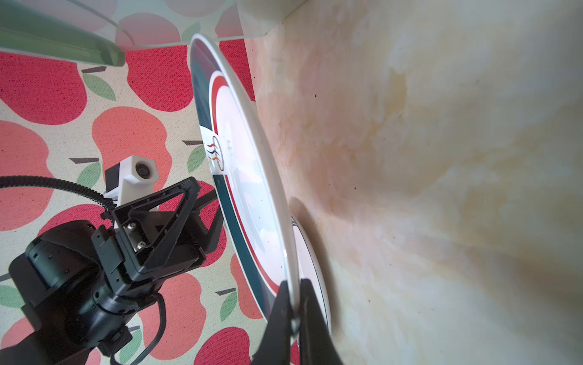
how far away is the spot at pixel 344,268 from the camera in this shot
Measure in cm. Number only. 19.7
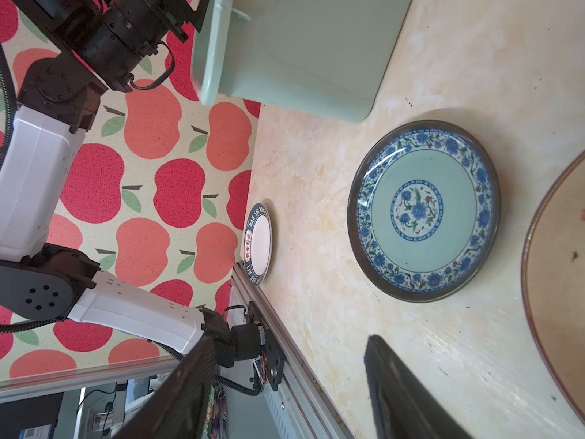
how far away is the spot at pixel 173,265 from the camera in this shot
Measure in cm. Number only. 73.1
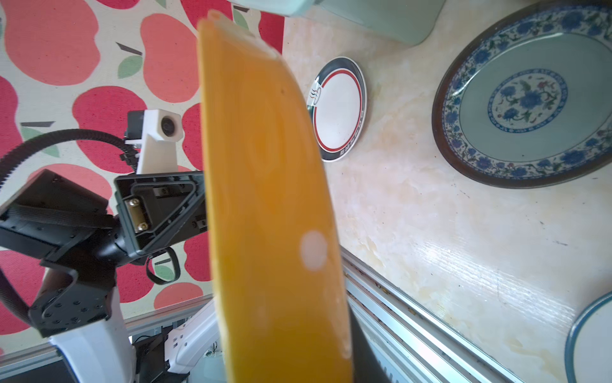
how far away is the spot at pixel 66,145 from the camera in this shot
Measure in cm. Number only. 46.3
